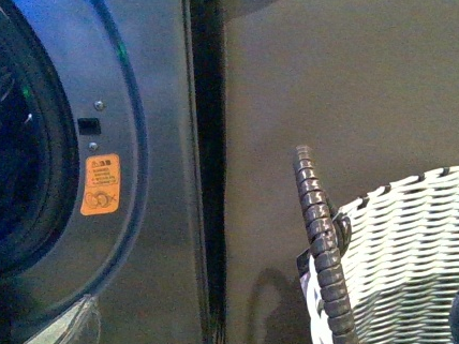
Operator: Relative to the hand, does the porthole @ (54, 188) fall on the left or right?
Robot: left
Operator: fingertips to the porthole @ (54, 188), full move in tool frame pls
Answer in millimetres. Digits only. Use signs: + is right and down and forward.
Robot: -177, 117, 286
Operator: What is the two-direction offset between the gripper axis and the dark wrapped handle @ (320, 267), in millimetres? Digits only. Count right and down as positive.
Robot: 33, 52
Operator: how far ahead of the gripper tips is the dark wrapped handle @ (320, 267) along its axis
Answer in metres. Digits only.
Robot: 0.081
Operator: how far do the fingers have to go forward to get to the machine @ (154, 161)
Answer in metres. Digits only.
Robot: 0.273
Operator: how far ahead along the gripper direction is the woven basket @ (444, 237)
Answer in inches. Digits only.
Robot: 10.6
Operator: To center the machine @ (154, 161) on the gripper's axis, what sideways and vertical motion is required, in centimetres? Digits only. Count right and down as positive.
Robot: -7.5, 8.3
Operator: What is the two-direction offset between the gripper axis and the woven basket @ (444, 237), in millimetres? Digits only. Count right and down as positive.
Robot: 199, 161
